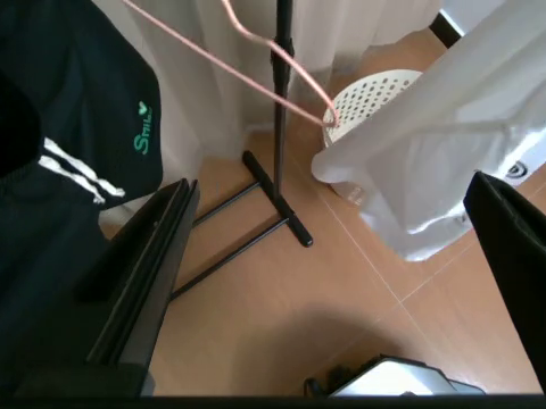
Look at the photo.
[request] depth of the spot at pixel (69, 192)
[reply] About 17.3 in
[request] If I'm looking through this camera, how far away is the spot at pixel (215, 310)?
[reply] About 48.9 in
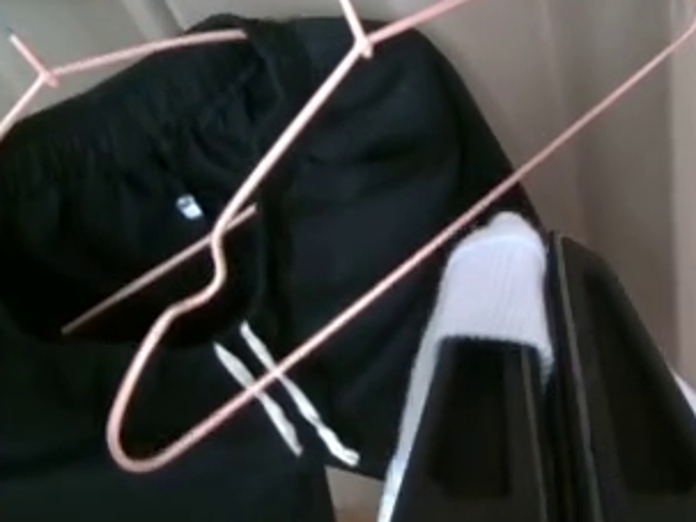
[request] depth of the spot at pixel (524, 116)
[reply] About 26.2 in
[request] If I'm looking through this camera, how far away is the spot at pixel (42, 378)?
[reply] About 19.0 in
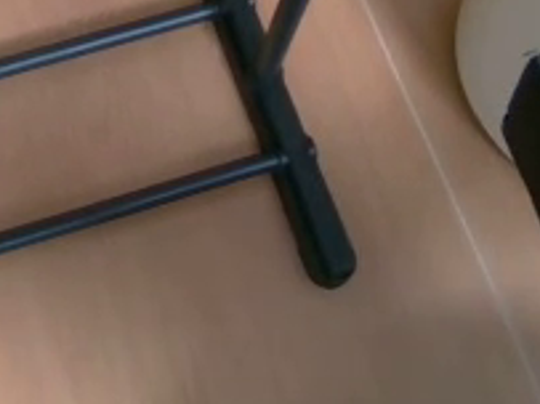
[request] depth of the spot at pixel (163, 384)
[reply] About 30.0 in
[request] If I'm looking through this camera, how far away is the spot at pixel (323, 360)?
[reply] About 31.2 in
